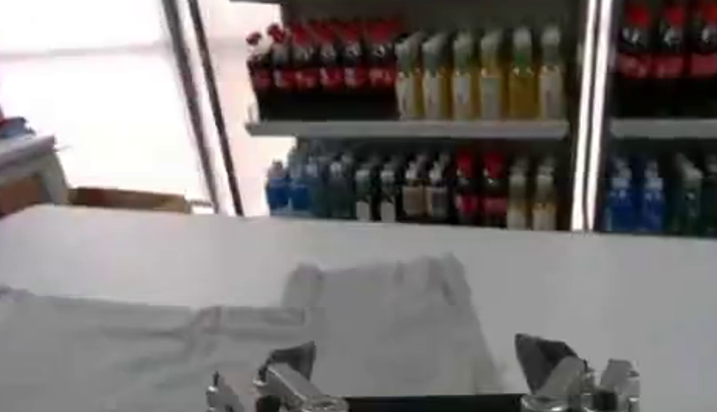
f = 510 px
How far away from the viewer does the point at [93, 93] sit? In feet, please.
The distance between the lens and the point at [93, 93] is 8 ft.
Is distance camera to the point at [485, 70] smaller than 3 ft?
no
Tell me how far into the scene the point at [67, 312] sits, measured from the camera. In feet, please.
From the viewpoint of this photo, the point at [67, 312] is 2 ft away.
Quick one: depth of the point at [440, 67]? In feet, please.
The point at [440, 67] has a depth from the camera of 4 ft.
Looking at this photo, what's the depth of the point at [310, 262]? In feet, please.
The point at [310, 262] appears at a camera distance of 2 ft.
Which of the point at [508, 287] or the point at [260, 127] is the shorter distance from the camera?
Comparing the point at [508, 287] and the point at [260, 127], the smaller distance from the camera belongs to the point at [508, 287].
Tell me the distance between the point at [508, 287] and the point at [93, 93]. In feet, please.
The segment joining the point at [508, 287] and the point at [93, 93] has a length of 9 ft.
